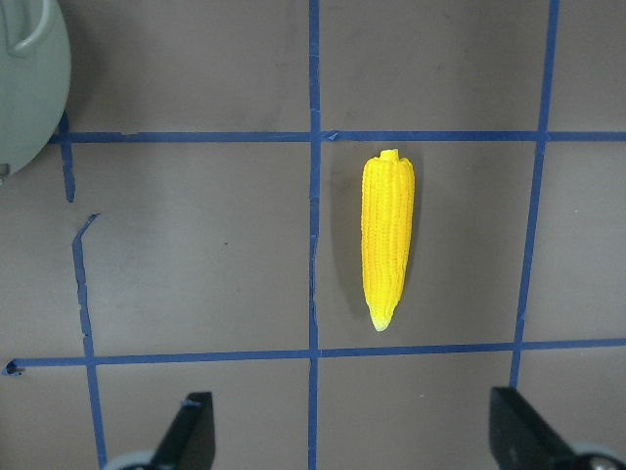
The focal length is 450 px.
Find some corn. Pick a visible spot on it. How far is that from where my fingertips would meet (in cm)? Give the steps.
Where the fingertips would meet: pixel (348, 400), depth: about 16.0 cm
Corn: pixel (387, 186), depth: about 42.6 cm
Forward = object depth - fingertip depth = 42.6 - 16.0 = 26.6 cm
Right of the fingertips: about 5.7 cm
Down from the fingertips: about -10.5 cm
Total distance = sqrt(forward^2 + right^2 + down^2) = sqrt(26.6^2 + 5.7^2 + (-10.5)^2) = 29.2 cm
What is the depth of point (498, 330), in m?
0.52
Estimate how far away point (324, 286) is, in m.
0.49
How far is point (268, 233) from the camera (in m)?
0.47
